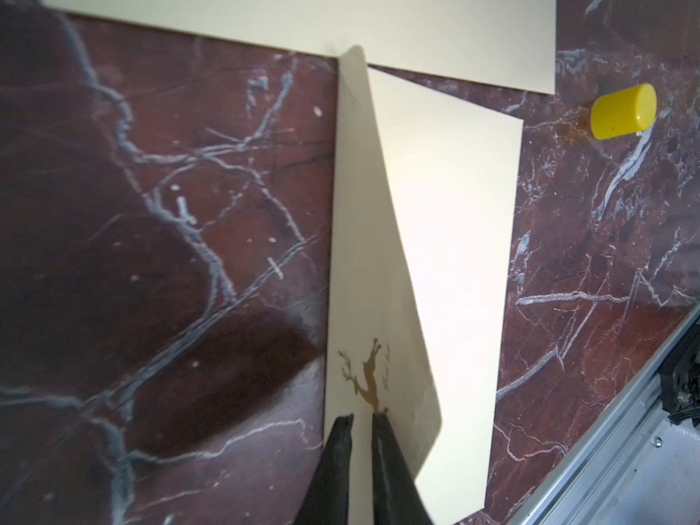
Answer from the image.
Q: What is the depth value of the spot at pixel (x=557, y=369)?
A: around 20.5 cm
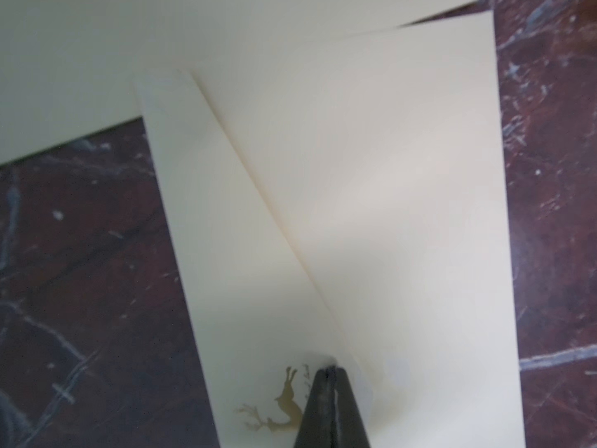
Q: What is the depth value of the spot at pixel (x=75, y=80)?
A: around 9.4 cm
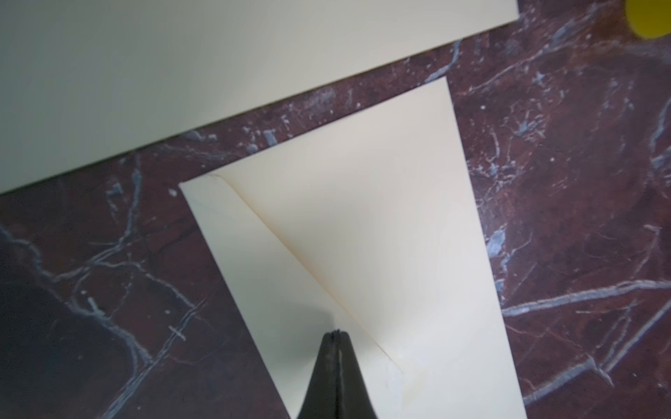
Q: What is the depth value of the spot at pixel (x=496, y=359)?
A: around 11.5 cm
